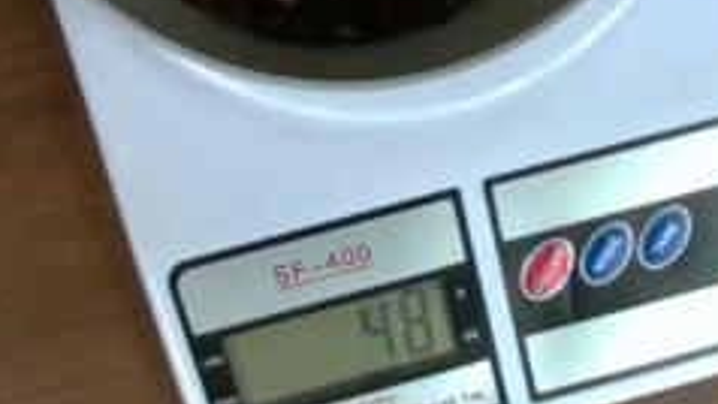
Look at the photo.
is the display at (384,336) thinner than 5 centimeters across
Yes.
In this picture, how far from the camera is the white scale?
22.7 centimeters.
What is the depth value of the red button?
22.9 centimeters.
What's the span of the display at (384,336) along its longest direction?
5.1 centimeters.
